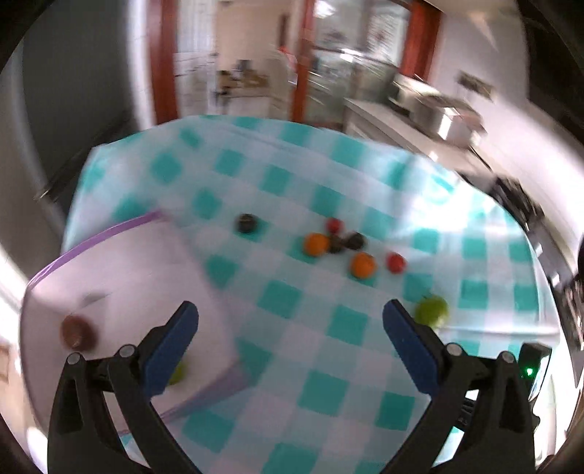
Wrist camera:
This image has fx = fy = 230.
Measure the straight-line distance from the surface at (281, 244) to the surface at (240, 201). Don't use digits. Thirteen centimetres
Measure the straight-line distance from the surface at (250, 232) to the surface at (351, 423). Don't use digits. Thirty-seven centimetres
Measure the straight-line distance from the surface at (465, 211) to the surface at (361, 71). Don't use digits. One hundred twenty-three centimetres
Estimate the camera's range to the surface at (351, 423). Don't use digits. Twenty-one centimetres
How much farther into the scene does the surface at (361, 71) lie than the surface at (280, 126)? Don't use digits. Sixty-four centimetres
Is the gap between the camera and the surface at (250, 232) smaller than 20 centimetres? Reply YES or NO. NO
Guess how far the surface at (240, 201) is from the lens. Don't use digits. Forty-six centimetres
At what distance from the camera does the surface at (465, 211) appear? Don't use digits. Thirty-seven centimetres
